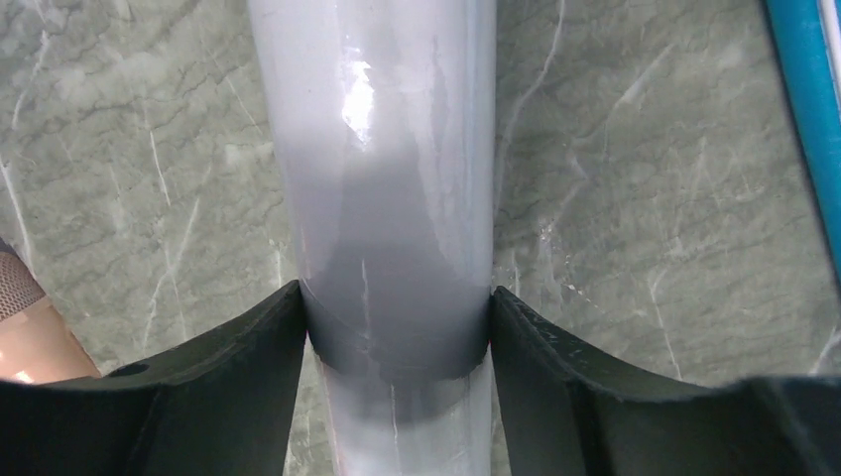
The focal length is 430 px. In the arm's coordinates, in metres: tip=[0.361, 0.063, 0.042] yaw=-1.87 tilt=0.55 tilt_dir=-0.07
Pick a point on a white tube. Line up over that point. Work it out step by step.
White tube: pixel (381, 178)
Going straight down, the gripper lands at: (401, 290)
Offset right in the picture ~ 0.003 m
Offset up in the picture ~ 0.048 m
Picture right, in the arm's axes = (cos(yaw), sin(yaw)) = (cos(-1.87), sin(-1.87)) = (-0.295, -0.956)
Picture up, in the arm's axes = (-sin(yaw), cos(yaw)) = (0.956, -0.295)
Move = offset right * picture right + offset up * picture up = 0.003 * (-0.295, -0.956) + 0.048 * (0.956, -0.295) = (0.045, -0.017) m
Goal = tip + move = (0.361, 0.063) + (0.045, -0.017) = (0.406, 0.046) m
Distance to move = sqrt(0.045**2 + (-0.017)**2) = 0.048 m
Lined up to begin with (within 0.02 m)? 0.048 >= 0.02, so no
